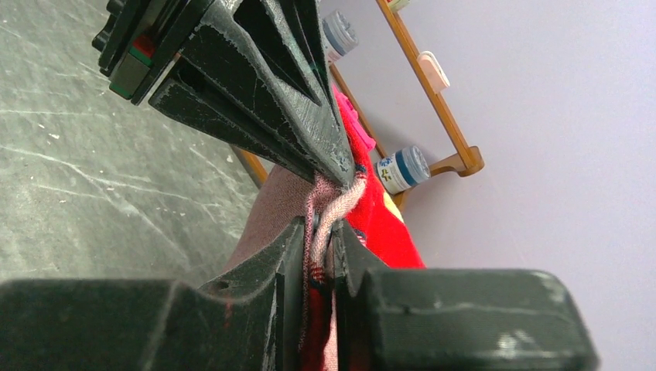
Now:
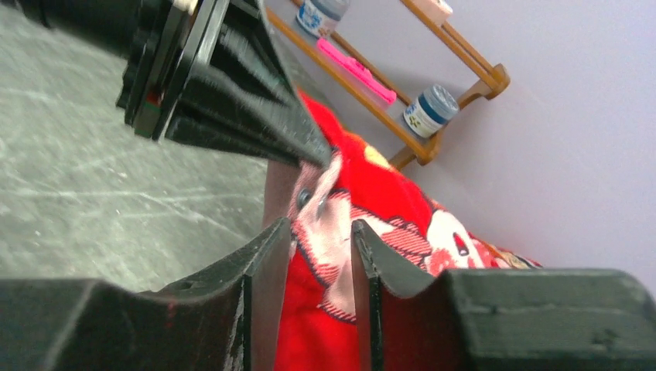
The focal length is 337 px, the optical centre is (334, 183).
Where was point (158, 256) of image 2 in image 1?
[67, 246]
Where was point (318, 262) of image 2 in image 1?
moved
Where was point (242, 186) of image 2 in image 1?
[192, 189]
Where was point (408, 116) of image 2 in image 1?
[382, 168]
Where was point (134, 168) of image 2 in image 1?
[73, 132]
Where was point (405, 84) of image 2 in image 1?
[385, 136]
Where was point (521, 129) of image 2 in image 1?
[477, 211]
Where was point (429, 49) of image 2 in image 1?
[415, 111]
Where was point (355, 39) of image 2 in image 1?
[347, 78]
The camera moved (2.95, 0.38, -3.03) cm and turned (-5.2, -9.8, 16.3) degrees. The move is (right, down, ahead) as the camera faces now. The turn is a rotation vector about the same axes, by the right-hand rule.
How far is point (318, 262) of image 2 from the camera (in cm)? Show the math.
Match in image 1: it moved, so can't triangulate
Depth by eye ≈ 15.8 cm
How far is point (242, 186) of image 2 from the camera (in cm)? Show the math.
Match in image 1: (192, 189)
Lens distortion: small
Without the rotation = (192, 189) rotated by (5.2, 9.8, -16.3) degrees = (258, 189)
Parallax in x = 258 - 242 = 16 px
Pixels from centre = 258 - 334 = -76 px
Depth = (focal length × move right - pixels from centre × move ahead) / parallax = (337 × 2.95 - (-76) × (-3.03)) / 16 = (994.15 - 230.28) / 16 = 763.87 / 16 = 47.7 cm
